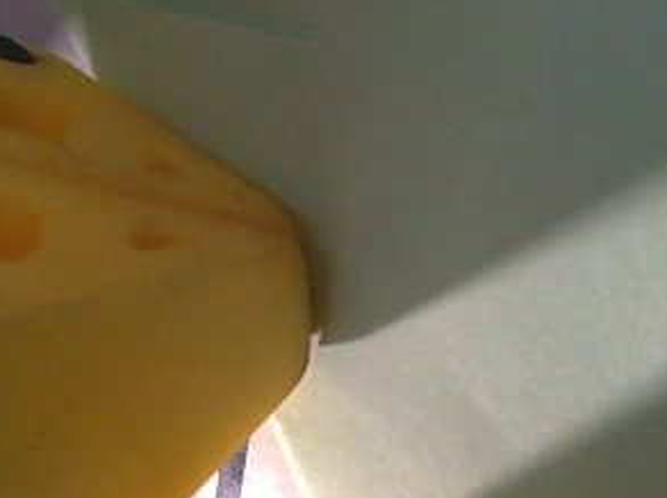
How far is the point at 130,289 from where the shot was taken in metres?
0.07

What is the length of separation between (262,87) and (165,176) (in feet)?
0.04

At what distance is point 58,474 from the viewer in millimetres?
65

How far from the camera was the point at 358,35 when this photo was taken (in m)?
0.08

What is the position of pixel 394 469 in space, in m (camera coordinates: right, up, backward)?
(0.006, -0.021, -0.082)

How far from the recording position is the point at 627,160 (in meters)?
0.06

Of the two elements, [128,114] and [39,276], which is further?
[128,114]

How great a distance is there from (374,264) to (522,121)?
0.063 feet

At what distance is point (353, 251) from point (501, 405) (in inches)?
0.75

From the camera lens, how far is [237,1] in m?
0.09

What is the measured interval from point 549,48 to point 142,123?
0.136 feet

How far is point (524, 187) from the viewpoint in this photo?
0.223 feet

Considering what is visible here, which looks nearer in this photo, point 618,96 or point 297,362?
point 618,96

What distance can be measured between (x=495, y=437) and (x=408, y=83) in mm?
30

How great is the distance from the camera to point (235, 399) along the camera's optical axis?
78 mm

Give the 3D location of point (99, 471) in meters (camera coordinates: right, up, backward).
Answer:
(-0.018, -0.017, -0.068)

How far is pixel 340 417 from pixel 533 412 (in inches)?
0.86

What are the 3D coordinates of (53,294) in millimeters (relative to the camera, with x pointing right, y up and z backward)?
(-19, -3, -61)

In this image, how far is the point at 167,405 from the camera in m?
0.07

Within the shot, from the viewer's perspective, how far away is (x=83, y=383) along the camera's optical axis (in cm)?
6.4
